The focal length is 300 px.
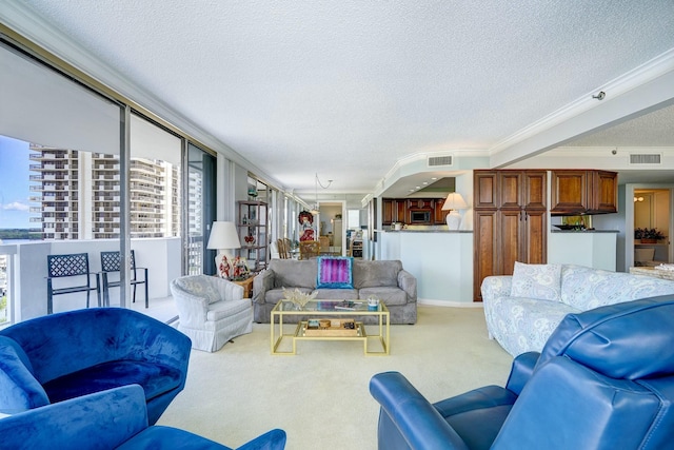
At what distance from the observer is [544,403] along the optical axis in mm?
736

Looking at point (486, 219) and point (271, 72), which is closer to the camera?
point (271, 72)

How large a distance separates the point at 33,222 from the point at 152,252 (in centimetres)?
249

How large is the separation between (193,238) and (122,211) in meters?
1.41

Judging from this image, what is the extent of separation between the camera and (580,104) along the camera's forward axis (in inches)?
116

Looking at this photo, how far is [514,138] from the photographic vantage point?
13.3ft

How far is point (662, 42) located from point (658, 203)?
282 inches

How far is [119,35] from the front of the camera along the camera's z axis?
6.44 ft

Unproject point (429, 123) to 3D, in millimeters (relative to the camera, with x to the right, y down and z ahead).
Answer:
(1108, -1216, 3609)

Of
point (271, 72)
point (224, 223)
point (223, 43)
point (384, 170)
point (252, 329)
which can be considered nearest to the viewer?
point (223, 43)

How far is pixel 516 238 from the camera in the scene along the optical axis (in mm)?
4859

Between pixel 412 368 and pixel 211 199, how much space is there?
3.81 meters

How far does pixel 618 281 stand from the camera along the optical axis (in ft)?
8.29

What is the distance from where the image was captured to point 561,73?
241 cm

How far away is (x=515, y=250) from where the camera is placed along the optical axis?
4855 mm

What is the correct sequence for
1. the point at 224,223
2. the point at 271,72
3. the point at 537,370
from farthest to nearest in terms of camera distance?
the point at 224,223, the point at 271,72, the point at 537,370

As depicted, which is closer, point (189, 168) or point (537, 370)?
point (537, 370)

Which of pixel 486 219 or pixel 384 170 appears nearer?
pixel 486 219

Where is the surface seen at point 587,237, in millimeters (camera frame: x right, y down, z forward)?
(3952, 200, 4742)

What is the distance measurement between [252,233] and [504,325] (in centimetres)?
477

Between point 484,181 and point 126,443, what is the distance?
5173mm

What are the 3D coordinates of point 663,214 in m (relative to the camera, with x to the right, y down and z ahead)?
(7.34, -0.24, 6.73)

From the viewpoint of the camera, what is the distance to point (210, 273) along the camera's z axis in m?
4.68
